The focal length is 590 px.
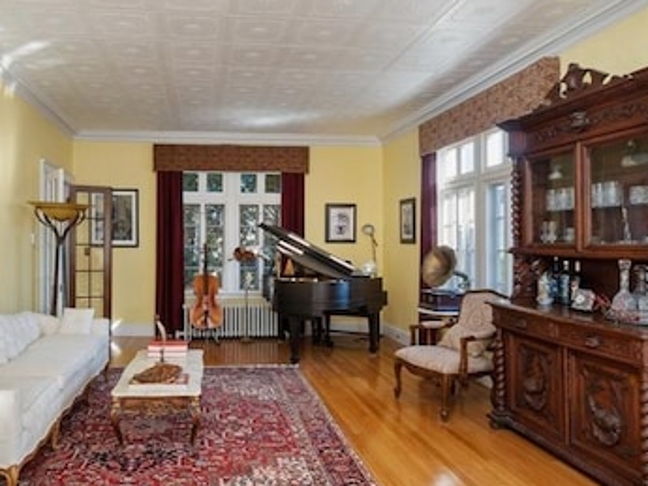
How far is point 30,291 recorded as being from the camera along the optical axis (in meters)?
6.01

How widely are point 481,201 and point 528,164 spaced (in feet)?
5.87

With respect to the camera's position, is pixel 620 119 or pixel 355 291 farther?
pixel 355 291

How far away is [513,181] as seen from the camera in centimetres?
469

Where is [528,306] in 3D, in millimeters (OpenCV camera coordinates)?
(1404, 454, 4349)

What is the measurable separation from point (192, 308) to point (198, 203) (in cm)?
159

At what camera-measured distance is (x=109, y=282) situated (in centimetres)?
634

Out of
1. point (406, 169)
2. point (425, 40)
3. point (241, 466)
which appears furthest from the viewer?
point (406, 169)

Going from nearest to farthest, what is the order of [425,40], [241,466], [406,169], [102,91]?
[241,466] → [425,40] → [102,91] → [406,169]

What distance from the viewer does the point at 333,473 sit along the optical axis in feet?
11.3

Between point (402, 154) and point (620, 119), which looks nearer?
point (620, 119)

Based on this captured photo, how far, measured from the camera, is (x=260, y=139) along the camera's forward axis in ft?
27.6

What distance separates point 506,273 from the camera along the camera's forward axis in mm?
6005

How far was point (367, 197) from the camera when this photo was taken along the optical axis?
8928 mm

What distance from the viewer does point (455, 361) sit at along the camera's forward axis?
4755 millimetres

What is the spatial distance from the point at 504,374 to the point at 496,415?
31 cm

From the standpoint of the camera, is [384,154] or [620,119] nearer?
[620,119]

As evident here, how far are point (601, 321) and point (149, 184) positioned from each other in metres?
6.30

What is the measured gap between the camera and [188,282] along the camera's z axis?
854 cm

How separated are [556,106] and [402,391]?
277cm

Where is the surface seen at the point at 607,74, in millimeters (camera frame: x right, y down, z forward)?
(1807, -1091, 4165)

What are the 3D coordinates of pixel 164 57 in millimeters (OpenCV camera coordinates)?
(-1395, -1613, 5009)

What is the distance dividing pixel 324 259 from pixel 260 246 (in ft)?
6.55
